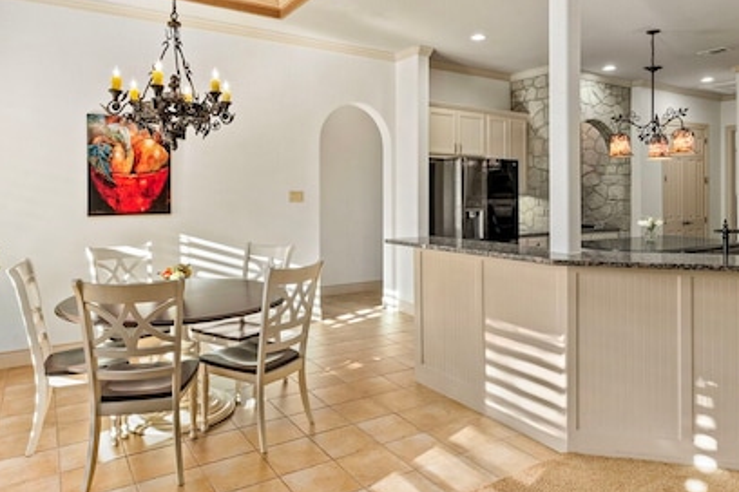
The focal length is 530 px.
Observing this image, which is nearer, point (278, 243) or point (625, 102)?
point (278, 243)

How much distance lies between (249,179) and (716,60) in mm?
5481

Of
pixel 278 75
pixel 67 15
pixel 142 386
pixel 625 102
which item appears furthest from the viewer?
pixel 625 102

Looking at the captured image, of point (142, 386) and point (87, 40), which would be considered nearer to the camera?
point (142, 386)

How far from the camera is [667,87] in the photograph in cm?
741

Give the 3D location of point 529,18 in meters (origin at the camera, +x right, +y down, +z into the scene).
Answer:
(1.45, -2.06, 4.65)

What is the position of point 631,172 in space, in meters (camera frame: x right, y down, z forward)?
(3.53, -1.01, 7.19)

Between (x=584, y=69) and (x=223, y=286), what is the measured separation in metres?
5.46

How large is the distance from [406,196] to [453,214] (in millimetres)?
552

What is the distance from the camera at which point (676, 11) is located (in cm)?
448

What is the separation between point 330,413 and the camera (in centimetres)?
329

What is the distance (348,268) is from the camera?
23.0ft

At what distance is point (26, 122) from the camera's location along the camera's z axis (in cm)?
396

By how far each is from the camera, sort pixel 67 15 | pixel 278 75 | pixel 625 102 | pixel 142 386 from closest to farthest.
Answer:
pixel 142 386, pixel 67 15, pixel 278 75, pixel 625 102

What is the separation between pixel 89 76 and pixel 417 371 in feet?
11.3

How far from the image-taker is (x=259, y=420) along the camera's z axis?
2772 millimetres

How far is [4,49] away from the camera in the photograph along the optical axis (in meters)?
3.83

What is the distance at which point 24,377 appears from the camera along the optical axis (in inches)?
153

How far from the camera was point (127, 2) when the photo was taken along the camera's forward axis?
417 centimetres

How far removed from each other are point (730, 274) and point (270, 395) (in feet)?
8.80

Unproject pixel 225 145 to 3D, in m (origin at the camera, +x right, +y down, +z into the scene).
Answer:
(-1.34, -0.94, 4.85)

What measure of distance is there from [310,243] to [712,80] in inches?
232

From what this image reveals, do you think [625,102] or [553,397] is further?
[625,102]
